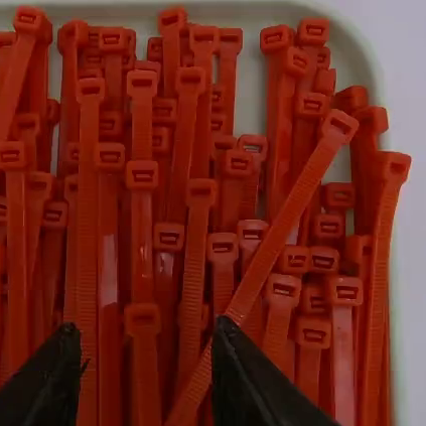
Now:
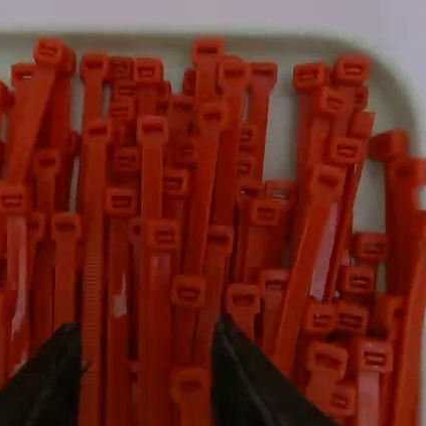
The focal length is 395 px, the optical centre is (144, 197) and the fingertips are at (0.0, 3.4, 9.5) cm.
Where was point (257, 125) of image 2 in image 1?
[226, 86]
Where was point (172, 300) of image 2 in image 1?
[154, 244]
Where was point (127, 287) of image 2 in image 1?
[116, 239]
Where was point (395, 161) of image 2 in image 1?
[356, 112]
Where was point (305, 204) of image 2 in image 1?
[276, 156]
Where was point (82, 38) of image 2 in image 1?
[58, 9]
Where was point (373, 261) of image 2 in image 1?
[341, 208]
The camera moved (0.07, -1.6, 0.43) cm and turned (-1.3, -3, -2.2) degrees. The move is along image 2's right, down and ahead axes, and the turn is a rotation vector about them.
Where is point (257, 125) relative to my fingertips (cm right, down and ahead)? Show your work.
In image 1: (226, 86)
Lens distortion: small
Without the rotation = (226, 86) rotated by (1.3, 3, 2.2) degrees = (253, 78)
Shift in y = 78 - 125 = -47 px
Pixels from centre = 78 - 197 = -119 px
Depth = (focal length * move down - pixels from centre * move ahead) / shift = (395 * (-1.6) - (-119) * 0.43) / (-47) = (-632 - (-51.17)) / (-47) = -580.83 / (-47) = 12.4 cm
Right of the camera = (x - centre x) * depth / focal length = (257 - 144) * 12.4 / 395 = 3.5 cm
Down from the camera = (y - centre y) * depth / focal length = (125 - 197) * 12.4 / 395 = -2.3 cm
From the fingertips = (right, down, depth) - fingertips = (3.5, -2.3, 12.4) - (0.0, 3.4, 9.5) = (3.5, -5.7, 2.9) cm
Between the fingers? no
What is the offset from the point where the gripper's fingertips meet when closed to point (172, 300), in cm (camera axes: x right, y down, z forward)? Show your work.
In image 1: (154, 244)
Lens distortion: small
Without the rotation = (154, 244) rotated by (1.3, 3, 2.2) degrees = (173, 236)
Shift in y = 236 - 300 = -64 px
Pixels from centre = 236 - 197 = 39 px
Depth = (focal length * move down - pixels from centre * move ahead) / shift = (395 * (-1.6) - 39 * 0.43) / (-64) = (-632 - 16.77) / (-64) = -648.77 / (-64) = 10.1 cm
Right of the camera = (x - centre x) * depth / focal length = (172 - 144) * 10.1 / 395 = 0.7 cm
Down from the camera = (y - centre y) * depth / focal length = (300 - 197) * 10.1 / 395 = 2.6 cm
From the fingertips = (right, down, depth) - fingertips = (0.7, 2.6, 10.1) - (0.0, 3.4, 9.5) = (0.7, -0.8, 0.6) cm
Between the fingers? maybe
